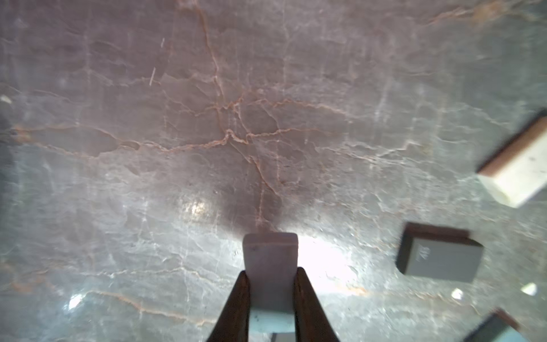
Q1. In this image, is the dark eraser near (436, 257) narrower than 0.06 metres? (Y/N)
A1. Y

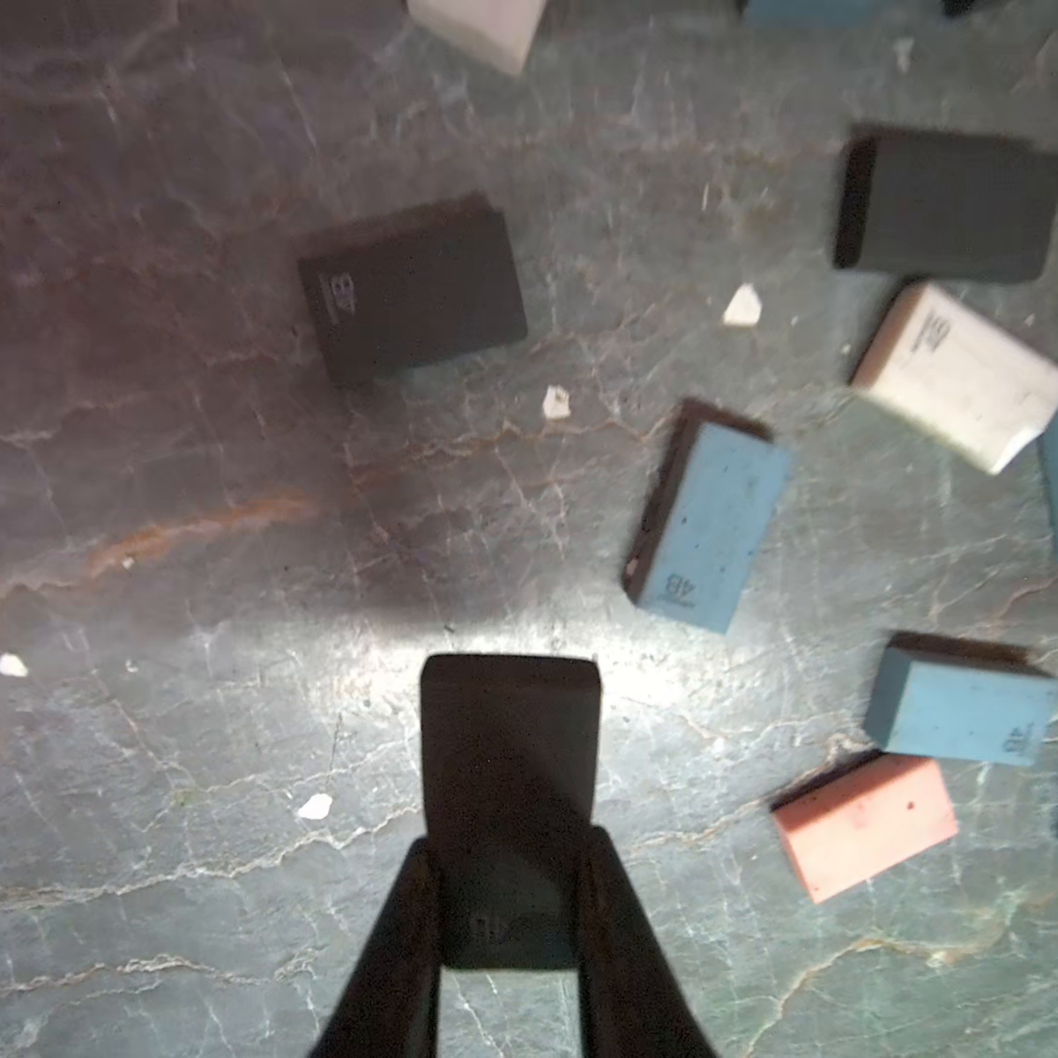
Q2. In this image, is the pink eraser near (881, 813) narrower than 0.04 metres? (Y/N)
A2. Y

